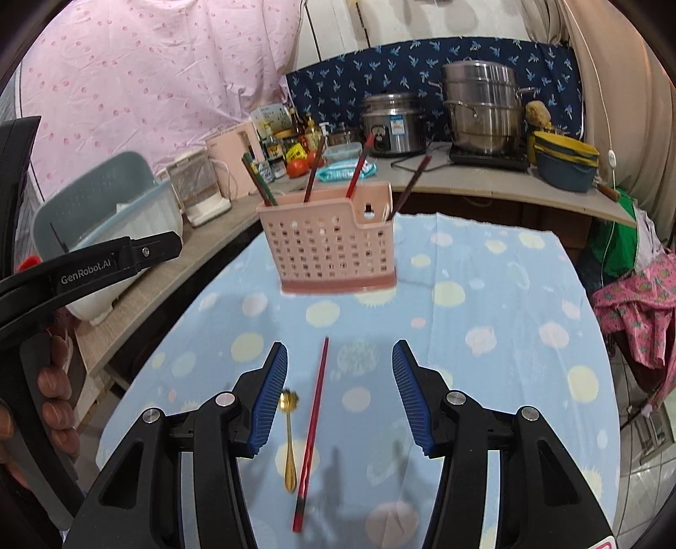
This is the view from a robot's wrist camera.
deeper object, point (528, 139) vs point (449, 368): Point (528, 139).
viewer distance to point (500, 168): 68.8 centimetres.
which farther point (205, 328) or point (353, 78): Point (353, 78).
